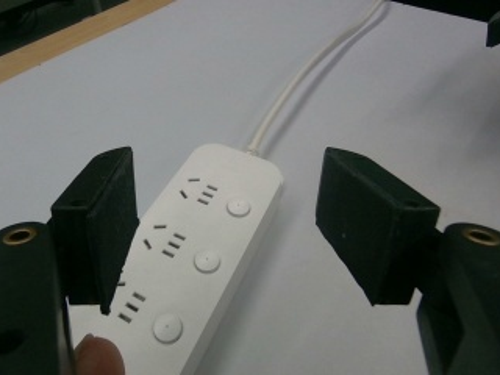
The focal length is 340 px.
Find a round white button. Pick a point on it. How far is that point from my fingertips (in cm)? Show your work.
Where the fingertips would meet: pixel (233, 193), depth ~ 11.2 cm
Round white button: pixel (167, 325), depth ~ 17.3 cm
Ahead = object depth - fingertip depth = 17.3 - 11.2 = 6.1 cm
Right of the fingertips ~ -2.8 cm
Down from the fingertips ~ 6.8 cm
Total distance = sqrt(ahead**2 + right**2 + down**2) = sqrt(6.1**2 + (-2.8)**2 + 6.8**2) = 9.6 cm
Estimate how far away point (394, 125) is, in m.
0.304
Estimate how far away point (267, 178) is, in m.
0.232
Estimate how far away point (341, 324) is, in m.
0.199
